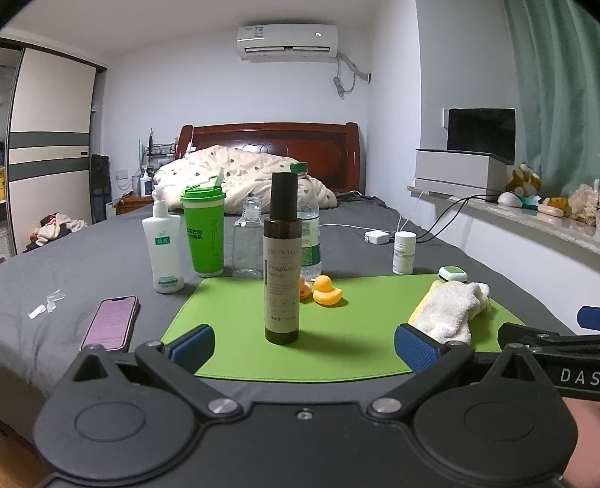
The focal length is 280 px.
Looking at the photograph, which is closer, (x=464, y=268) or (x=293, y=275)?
(x=293, y=275)

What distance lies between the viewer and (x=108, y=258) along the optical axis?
0.610 m

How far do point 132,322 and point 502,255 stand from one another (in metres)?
0.781

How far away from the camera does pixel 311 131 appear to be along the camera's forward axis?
2.102 meters

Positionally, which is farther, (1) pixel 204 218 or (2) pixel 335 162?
(2) pixel 335 162

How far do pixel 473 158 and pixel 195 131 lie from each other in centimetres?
214.7

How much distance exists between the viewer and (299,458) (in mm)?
44

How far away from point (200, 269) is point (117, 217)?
1021 mm

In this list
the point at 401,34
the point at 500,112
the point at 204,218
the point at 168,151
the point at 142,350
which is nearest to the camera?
the point at 142,350

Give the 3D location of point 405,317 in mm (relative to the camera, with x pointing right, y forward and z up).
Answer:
(152, 404, -90)

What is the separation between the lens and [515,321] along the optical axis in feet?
1.167

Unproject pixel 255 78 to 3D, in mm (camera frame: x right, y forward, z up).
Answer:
(-440, 2014, 1550)

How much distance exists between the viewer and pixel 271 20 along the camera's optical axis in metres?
1.729

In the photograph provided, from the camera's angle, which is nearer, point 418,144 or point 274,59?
point 418,144

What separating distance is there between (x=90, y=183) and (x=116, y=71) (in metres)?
1.229

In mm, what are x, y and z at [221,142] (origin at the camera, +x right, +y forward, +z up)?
(-703, 2109, 964)

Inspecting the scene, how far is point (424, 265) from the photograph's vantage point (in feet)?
2.031

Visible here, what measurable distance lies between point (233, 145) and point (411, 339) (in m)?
2.320

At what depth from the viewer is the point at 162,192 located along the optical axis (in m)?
1.216

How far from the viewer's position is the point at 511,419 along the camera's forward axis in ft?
0.144

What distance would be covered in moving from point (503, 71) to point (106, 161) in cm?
325.0

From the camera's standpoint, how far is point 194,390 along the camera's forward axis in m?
0.064

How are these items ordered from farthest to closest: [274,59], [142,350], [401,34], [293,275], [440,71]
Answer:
[274,59] > [401,34] > [440,71] > [293,275] > [142,350]
